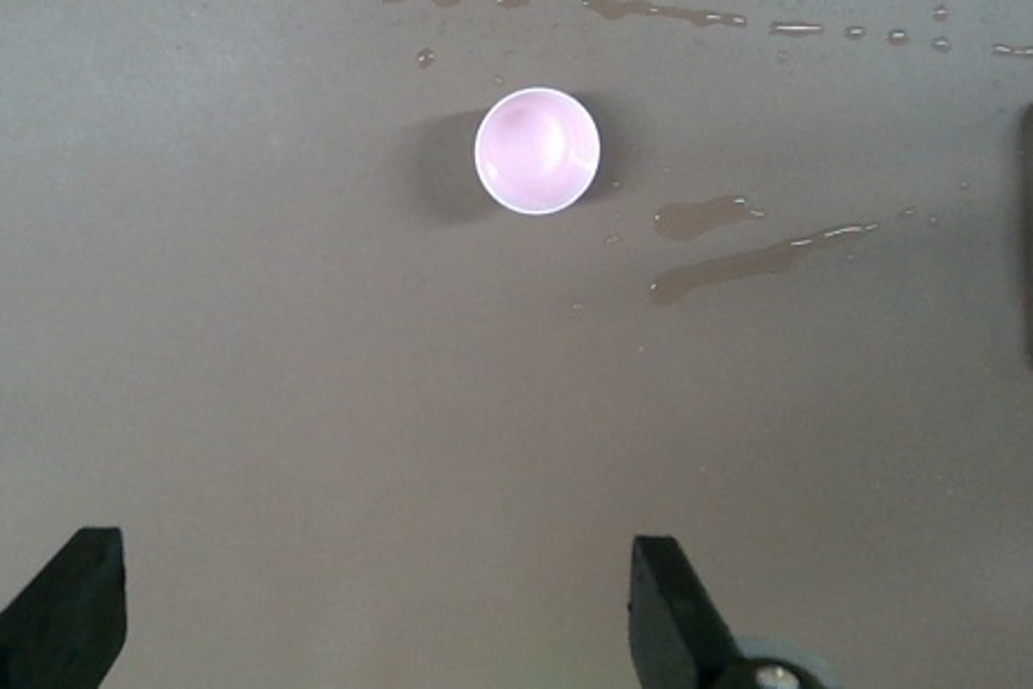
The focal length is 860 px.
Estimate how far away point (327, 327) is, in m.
0.637
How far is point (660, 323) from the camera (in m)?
0.633
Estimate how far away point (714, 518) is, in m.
0.662
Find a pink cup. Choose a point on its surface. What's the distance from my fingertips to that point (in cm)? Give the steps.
Where the fingertips would meet: pixel (379, 584), depth ≈ 16.4 cm
Pink cup: pixel (538, 143), depth ≈ 59.4 cm
Forward = object depth - fingertip depth = 59.4 - 16.4 = 43.0 cm
Right of the fingertips ≈ 8.3 cm
Down from the fingertips ≈ -14.2 cm
Distance = √(forward² + right² + down²) = √(43.0² + 8.3² + (-14.2)²) = 46.0 cm
